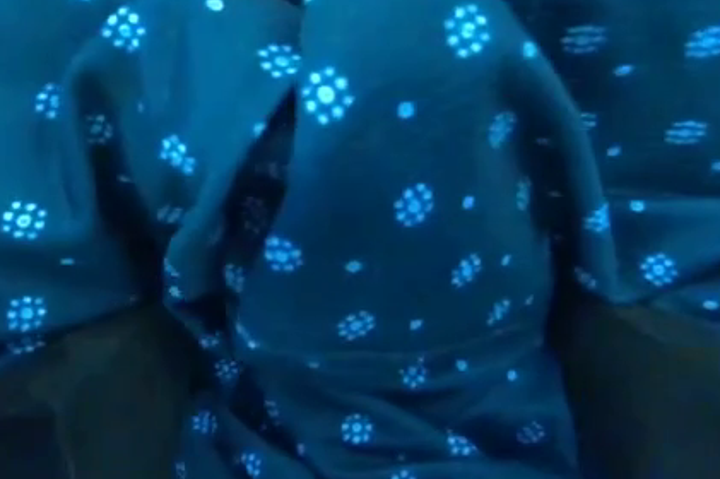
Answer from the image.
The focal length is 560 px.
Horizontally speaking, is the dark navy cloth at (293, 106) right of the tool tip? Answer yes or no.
no
